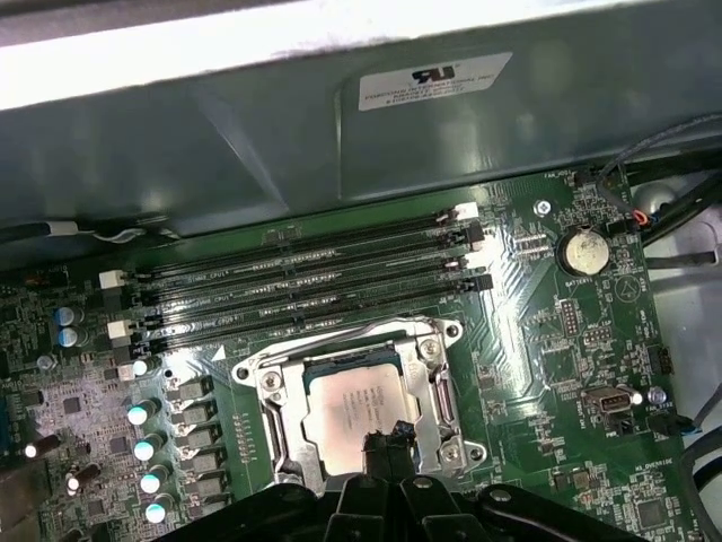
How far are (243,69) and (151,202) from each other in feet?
0.363

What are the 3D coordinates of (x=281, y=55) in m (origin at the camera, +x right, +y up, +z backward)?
(-0.009, 0.025, -0.051)

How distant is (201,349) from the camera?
198 mm

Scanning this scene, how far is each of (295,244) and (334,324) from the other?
0.040 m

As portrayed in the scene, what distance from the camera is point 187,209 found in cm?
16.7

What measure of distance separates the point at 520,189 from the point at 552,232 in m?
0.025

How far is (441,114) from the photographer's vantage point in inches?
4.43

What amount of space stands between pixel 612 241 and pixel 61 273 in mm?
252

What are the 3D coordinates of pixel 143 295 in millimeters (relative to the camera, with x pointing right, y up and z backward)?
(-93, -8, -191)

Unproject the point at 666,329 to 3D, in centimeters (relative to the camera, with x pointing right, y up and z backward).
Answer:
(15.4, -2.6, -22.2)

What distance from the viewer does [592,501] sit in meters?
0.204

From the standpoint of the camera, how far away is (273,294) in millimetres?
197

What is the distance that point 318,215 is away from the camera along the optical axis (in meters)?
0.202

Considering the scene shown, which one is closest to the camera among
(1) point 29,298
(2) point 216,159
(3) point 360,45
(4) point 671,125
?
(3) point 360,45

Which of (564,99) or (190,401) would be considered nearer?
(564,99)

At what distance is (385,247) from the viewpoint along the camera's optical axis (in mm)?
200

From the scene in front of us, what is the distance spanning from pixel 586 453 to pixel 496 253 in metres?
0.101

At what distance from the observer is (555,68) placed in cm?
9.6

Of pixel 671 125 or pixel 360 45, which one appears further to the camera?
pixel 671 125

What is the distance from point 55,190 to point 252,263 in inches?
3.46

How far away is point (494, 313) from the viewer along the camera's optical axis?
204 mm

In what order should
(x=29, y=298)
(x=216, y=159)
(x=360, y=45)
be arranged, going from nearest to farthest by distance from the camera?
1. (x=360, y=45)
2. (x=216, y=159)
3. (x=29, y=298)
